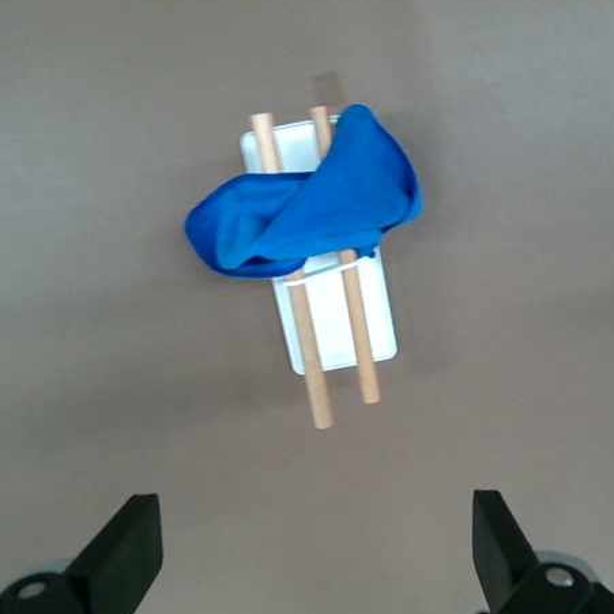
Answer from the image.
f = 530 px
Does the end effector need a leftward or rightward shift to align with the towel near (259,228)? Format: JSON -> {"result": "left"}
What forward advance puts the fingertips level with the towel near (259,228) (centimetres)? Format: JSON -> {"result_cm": 18.9}
